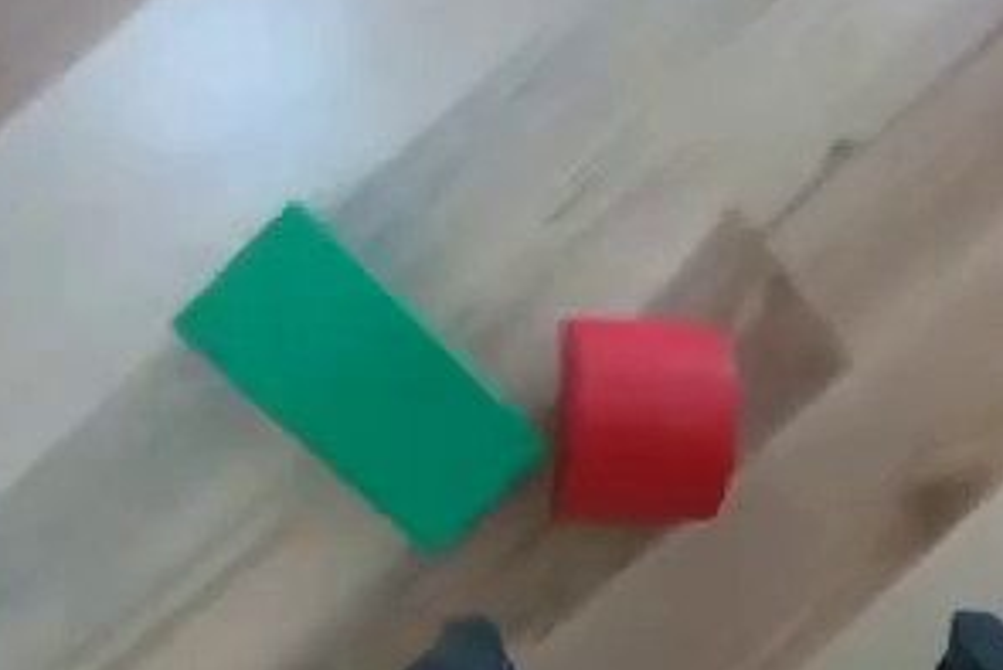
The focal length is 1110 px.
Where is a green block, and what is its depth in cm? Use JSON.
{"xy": [294, 321], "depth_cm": 18.4}
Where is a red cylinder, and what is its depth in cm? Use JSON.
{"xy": [651, 369], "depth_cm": 19.6}
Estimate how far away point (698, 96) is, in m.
0.206
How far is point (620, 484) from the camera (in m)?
0.197
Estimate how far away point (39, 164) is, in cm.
18.2
